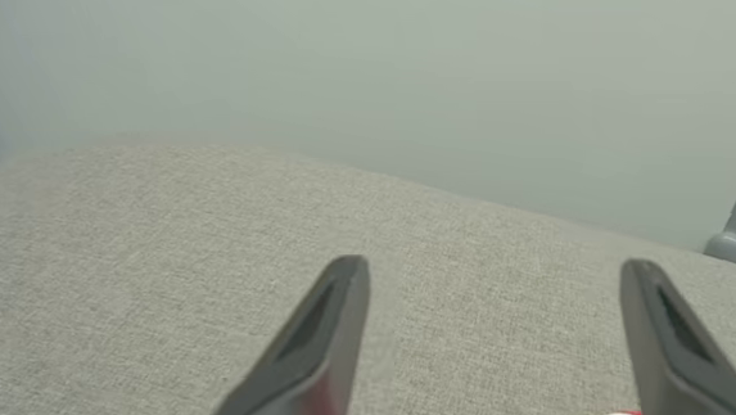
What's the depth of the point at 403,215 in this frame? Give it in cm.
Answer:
approximately 38.8 cm
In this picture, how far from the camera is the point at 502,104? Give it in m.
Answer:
approximately 0.664 m
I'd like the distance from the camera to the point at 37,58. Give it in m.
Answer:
approximately 0.829 m
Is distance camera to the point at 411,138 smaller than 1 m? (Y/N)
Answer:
Y
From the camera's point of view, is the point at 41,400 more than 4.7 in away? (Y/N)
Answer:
Y
